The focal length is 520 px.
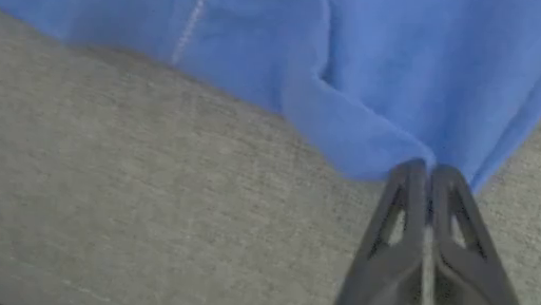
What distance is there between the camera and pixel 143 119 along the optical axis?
0.145m

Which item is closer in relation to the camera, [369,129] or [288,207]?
[369,129]

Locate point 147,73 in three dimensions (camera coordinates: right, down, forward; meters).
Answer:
(-0.030, -0.020, 0.145)

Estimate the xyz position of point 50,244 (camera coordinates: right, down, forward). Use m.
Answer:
(-0.058, 0.025, 0.162)

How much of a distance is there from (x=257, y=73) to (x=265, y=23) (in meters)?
0.012

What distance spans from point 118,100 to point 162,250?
0.040 metres

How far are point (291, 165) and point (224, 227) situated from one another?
2.4 cm

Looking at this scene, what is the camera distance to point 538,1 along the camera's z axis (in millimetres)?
100

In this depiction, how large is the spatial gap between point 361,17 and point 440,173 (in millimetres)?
43

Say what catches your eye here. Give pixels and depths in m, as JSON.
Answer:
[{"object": "garment", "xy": [469, 7], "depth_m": 0.112}]

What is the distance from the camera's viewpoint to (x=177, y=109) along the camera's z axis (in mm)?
141

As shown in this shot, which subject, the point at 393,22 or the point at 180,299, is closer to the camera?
the point at 393,22

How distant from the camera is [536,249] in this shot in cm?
10.7

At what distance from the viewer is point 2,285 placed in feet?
0.574

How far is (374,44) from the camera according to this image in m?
0.116

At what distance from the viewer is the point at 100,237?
0.505 ft

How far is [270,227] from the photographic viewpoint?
0.133 metres

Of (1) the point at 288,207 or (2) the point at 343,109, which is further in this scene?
(1) the point at 288,207
